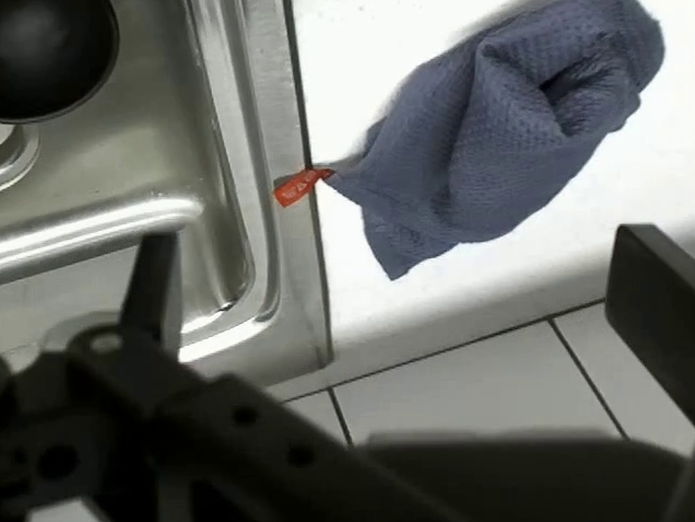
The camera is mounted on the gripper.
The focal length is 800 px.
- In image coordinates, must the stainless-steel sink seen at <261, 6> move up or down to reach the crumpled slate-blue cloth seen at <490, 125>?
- down
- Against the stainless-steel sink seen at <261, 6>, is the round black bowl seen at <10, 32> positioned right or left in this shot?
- left
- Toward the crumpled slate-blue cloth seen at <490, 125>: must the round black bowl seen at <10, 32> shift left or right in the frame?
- right
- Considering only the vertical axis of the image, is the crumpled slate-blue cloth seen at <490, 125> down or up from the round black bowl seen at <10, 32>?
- down
